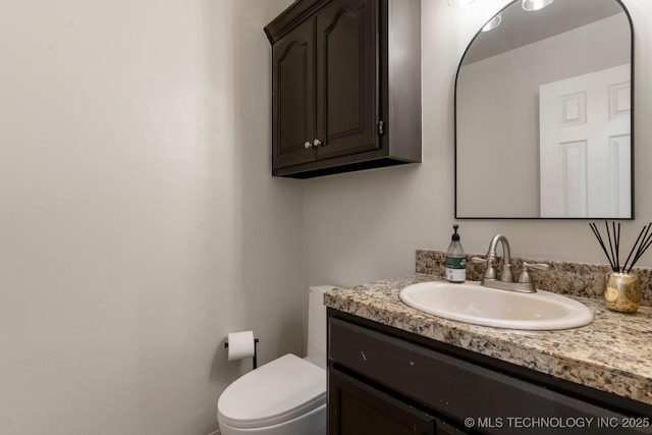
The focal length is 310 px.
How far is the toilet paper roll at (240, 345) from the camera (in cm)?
162.2
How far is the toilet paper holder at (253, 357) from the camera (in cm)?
169.5
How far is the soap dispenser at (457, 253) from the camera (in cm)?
113.9
